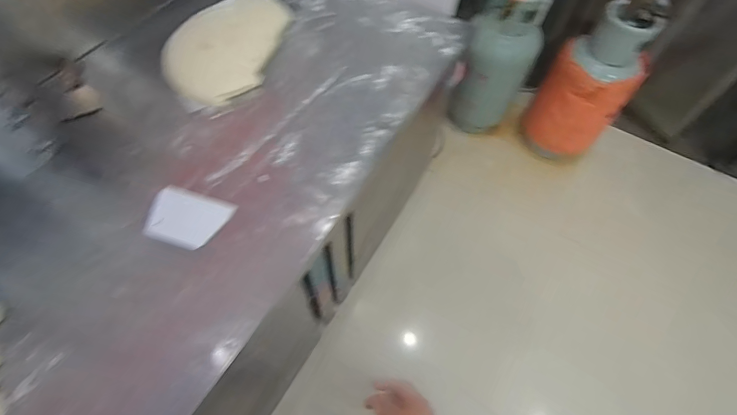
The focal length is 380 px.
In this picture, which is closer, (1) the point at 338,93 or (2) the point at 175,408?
(2) the point at 175,408

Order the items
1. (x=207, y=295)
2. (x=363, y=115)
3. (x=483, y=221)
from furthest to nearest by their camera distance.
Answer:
(x=483, y=221) > (x=363, y=115) > (x=207, y=295)

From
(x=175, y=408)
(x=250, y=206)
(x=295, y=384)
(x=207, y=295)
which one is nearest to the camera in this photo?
(x=175, y=408)

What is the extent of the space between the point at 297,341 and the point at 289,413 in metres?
0.406

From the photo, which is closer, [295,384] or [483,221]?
[295,384]

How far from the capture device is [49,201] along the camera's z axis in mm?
730

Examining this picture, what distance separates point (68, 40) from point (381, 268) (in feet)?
3.725

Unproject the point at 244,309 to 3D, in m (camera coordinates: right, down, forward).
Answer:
(-0.207, 0.170, 0.630)

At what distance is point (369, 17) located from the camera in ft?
3.460

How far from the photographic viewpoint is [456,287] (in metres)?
1.516

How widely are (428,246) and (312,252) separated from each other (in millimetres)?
864

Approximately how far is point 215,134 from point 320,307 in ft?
1.706

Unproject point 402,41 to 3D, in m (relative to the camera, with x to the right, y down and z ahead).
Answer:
(0.091, -0.446, 1.012)

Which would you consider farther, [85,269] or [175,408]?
[85,269]

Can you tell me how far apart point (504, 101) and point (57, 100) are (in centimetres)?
149.2

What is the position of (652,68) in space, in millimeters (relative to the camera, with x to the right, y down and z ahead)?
(1247, -609, 1647)

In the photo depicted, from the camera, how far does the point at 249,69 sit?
34.38 inches

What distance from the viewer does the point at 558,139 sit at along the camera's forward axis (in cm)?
155.1

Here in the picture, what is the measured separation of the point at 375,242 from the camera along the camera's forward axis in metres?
1.413

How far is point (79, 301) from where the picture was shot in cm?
62.6

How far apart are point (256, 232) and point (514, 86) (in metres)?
1.335

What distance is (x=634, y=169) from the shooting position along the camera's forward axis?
196.2 centimetres

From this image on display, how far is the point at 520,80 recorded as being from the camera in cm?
157.2
